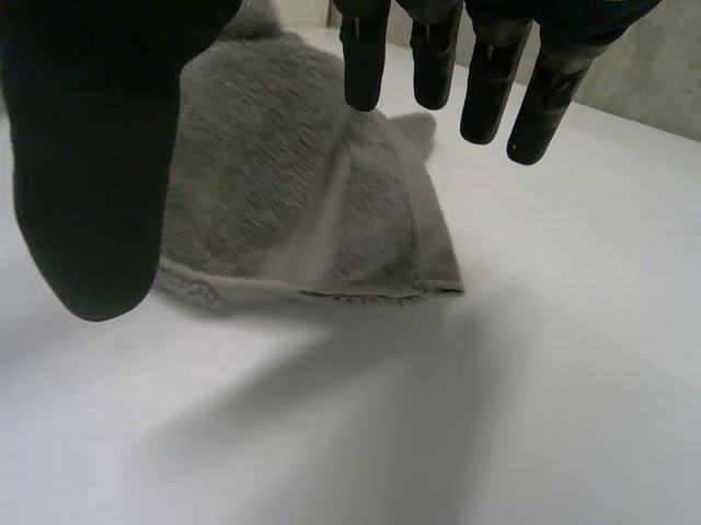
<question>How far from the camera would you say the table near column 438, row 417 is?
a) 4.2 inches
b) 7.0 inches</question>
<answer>b)</answer>
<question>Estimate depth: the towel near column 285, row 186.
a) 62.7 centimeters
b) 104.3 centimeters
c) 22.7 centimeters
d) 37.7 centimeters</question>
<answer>c)</answer>
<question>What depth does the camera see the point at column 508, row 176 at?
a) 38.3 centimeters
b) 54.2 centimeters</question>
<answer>a)</answer>
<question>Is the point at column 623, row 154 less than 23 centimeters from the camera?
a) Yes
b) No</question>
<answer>b)</answer>
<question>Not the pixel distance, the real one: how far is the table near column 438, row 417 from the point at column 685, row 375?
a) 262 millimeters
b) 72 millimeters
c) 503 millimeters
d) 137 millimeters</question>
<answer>d)</answer>
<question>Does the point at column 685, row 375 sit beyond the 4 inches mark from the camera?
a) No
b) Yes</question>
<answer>b)</answer>
